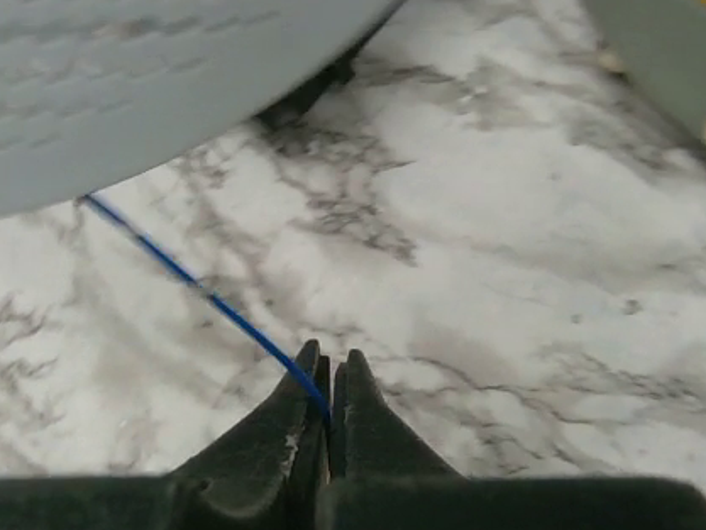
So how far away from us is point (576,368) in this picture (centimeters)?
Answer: 29.7 centimeters
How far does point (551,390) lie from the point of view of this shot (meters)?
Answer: 0.296 meters
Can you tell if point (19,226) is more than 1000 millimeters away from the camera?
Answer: No
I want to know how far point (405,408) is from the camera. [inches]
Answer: 12.2 inches
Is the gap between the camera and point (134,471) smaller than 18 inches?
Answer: Yes
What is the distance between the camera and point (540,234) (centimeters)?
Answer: 32.1 centimeters
